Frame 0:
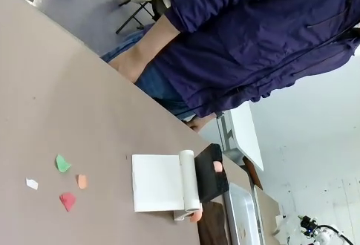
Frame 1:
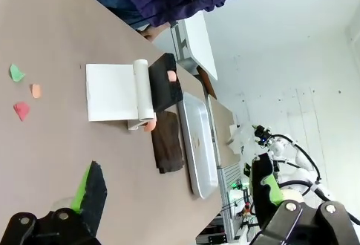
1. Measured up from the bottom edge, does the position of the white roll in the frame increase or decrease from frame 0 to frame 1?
increase
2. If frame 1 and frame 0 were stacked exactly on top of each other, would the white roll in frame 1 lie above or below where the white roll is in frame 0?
above
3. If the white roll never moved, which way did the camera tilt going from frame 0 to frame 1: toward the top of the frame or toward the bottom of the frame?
toward the bottom of the frame
